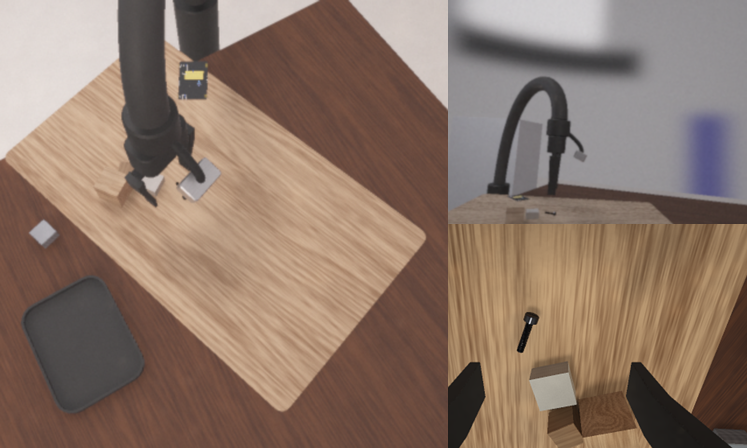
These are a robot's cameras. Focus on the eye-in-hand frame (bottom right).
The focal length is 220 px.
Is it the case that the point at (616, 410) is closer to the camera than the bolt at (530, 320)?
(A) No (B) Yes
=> (A)
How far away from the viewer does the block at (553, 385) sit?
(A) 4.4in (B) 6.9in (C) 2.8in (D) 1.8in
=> (B)
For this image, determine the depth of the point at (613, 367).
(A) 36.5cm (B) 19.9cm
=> (B)
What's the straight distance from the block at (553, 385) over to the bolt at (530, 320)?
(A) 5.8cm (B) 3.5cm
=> (A)
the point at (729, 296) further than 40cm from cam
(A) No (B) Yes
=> (A)
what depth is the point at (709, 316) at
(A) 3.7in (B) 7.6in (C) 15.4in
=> (B)
